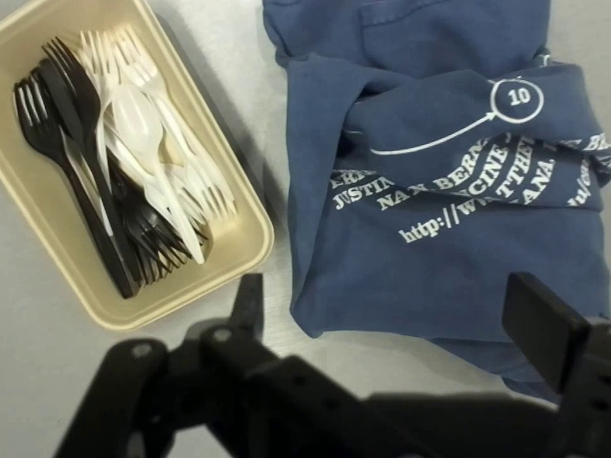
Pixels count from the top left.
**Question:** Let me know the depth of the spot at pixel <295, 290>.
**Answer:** about 34.1 cm

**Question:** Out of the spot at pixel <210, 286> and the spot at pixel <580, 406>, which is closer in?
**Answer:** the spot at pixel <580, 406>

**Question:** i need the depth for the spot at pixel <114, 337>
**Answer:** about 39.0 cm

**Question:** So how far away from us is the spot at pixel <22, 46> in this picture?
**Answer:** about 31.3 cm

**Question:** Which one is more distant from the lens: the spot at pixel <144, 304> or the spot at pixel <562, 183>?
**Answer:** the spot at pixel <144, 304>

